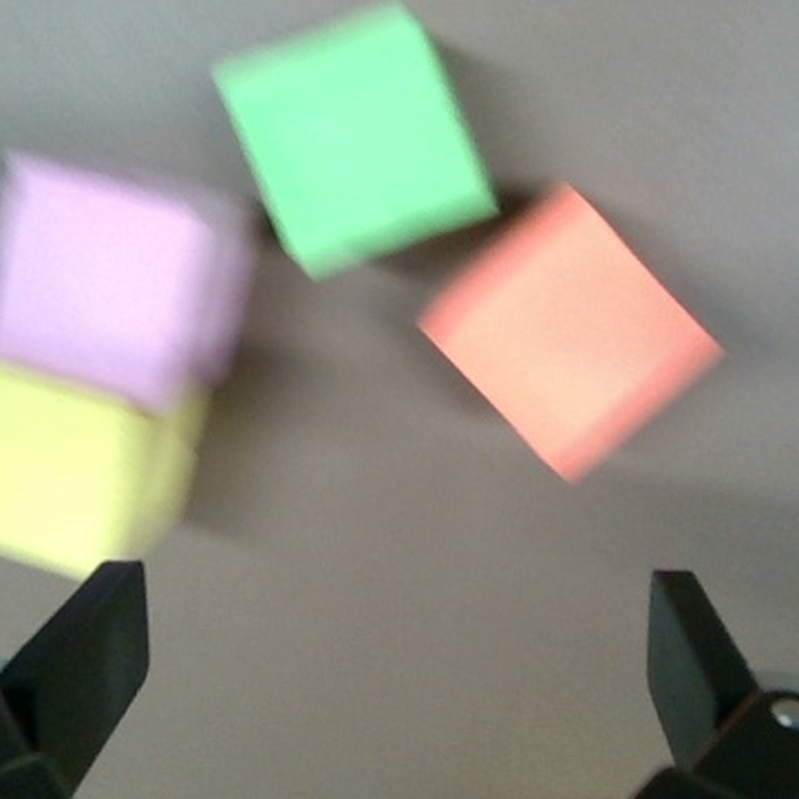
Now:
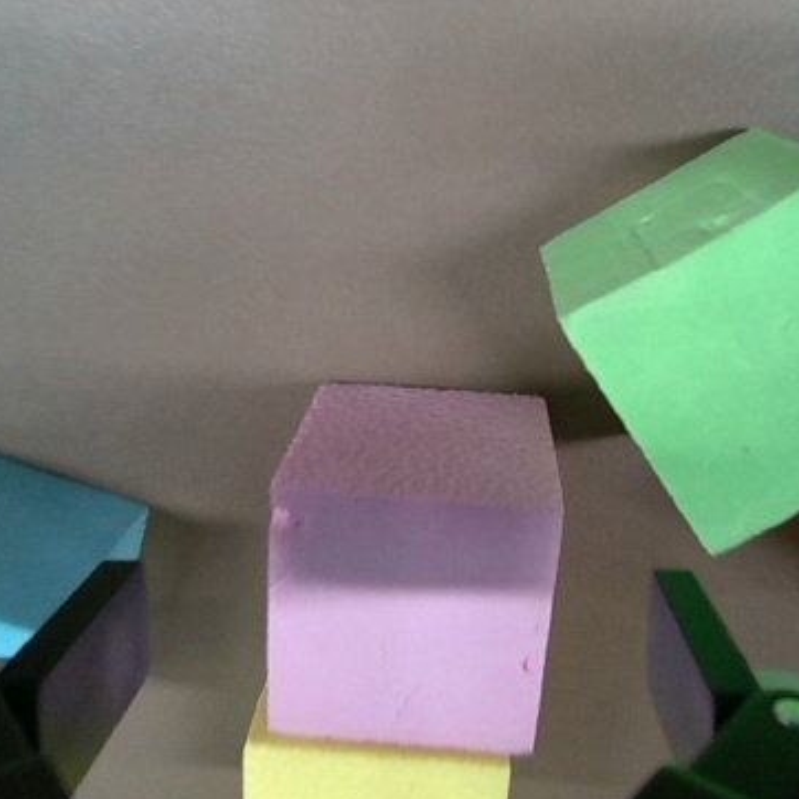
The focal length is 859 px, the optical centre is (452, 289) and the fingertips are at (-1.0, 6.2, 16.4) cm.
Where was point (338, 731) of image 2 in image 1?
[29, 356]
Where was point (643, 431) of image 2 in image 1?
[271, 174]
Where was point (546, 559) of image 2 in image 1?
[182, 242]
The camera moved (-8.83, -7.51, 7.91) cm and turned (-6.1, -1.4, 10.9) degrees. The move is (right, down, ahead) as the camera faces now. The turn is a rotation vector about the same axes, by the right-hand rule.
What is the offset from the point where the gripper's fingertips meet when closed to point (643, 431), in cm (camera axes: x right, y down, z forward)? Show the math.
Match in image 1: (271, 174)
Lens distortion: small
Corrected for the turn = (271, 174) rotated by (6.1, 1.4, -10.9) degrees = (262, 116)
Parallax in x = 262 - 643 = -381 px
Pixels from centre = 262 - 452 = -190 px
Depth = (focal length * move right - pixels from centre * move ahead) / parallax = (859 * (-8.83) - (-190) * 7.91) / (-381) = (-7584.97 - (-1502.9)) / (-381) = -6082.07 / (-381) = 16.0 cm
Right of the camera = (x - centre x) * depth / focal length = (643 - 452) * 16.0 / 859 = 3.6 cm
Down from the camera = (y - centre y) * depth / focal length = (431 - 289) * 16.0 / 859 = 2.6 cm
Offset = (right, down, depth) - fingertips = (3.6, 2.6, 16.0) - (-1.0, 6.2, 16.4) = (4.6, -3.6, -0.4) cm
Would closing now pinch that exact spot? no
